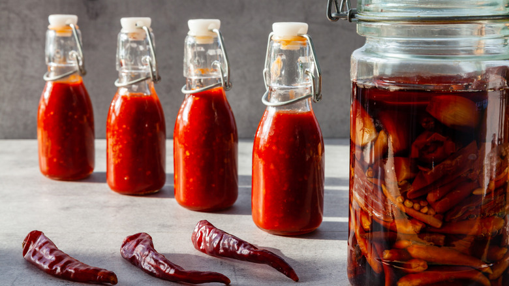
(1) In this photo, does the white ceramic stopper at (x=289, y=29) lie less than 30 cm from the point the shot was taken from?
Solution: No.
(2) Checking: how far is the metal wire clasp at (x=308, y=72) from my camera right now (centimeters)?
Solution: 66.5 cm.
(3) So how far away from us is the red chili pepper at (x=160, y=264) in this picture (centimeters)?
Solution: 61.0 cm.
